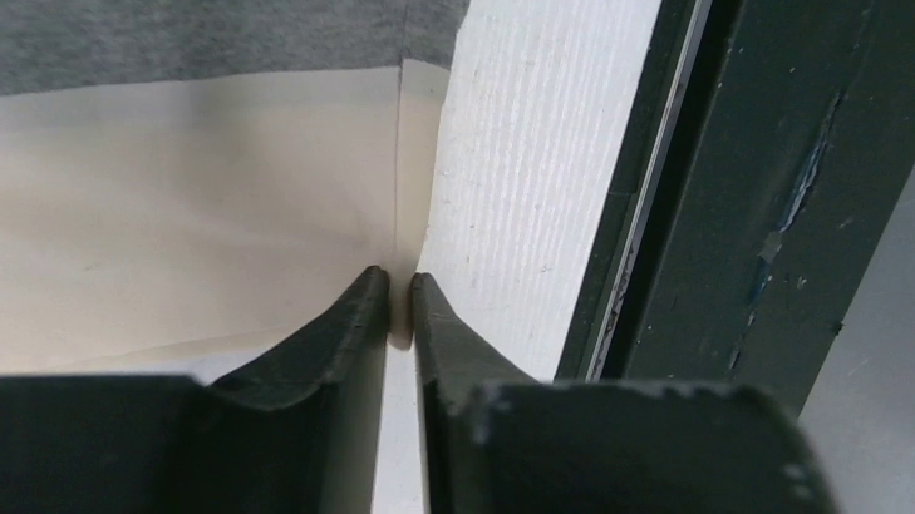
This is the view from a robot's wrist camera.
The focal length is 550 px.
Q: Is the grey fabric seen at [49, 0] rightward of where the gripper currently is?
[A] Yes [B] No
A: B
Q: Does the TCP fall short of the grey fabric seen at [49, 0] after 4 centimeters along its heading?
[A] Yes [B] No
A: B
